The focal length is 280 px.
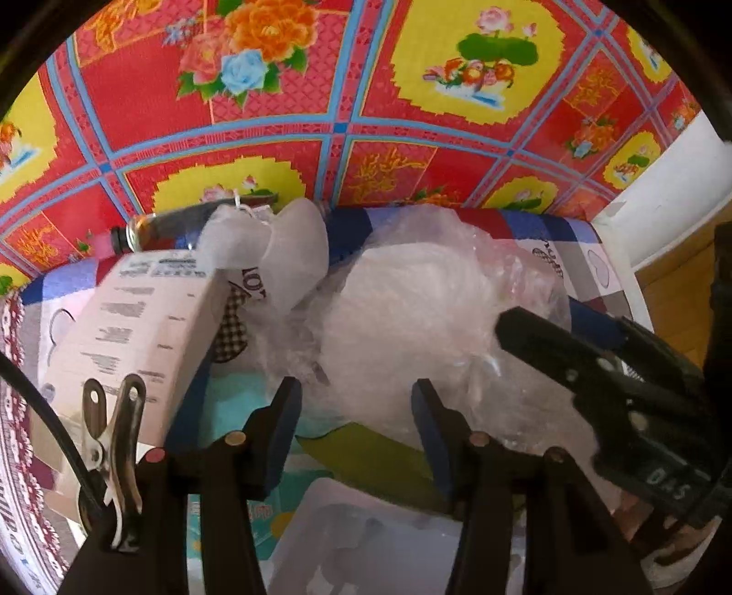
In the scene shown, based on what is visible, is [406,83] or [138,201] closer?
[406,83]

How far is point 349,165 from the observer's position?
0.17m

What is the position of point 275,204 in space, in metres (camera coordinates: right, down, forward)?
(-0.058, -0.080, 0.191)

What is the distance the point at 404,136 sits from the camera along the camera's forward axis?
15.8 centimetres

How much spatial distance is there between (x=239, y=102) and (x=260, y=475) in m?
0.16

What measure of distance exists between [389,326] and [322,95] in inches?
5.10

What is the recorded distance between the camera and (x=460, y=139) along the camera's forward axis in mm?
165

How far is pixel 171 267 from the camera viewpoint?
12.8cm

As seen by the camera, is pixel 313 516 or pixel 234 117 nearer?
pixel 313 516

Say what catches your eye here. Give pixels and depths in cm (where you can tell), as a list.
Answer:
- crumpled clear plastic bag (411,311)
- small white bag (293,256): 14.6 cm
- green strip (366,449)
- white printed carton (133,330): 9.6 cm
- dark bottle (174,224): 13.8 cm
- clear plastic tray (357,539)

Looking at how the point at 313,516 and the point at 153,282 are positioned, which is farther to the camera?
the point at 153,282

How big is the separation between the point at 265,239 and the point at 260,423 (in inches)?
3.71

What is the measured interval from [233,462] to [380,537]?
0.239 ft

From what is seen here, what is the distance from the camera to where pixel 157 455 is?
2.42 inches

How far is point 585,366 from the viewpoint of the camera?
0.07m

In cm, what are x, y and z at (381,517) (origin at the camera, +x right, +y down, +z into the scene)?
(1.1, 7.8, 8.6)

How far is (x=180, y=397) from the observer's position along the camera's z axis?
9.1cm

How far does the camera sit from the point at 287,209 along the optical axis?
15.0cm
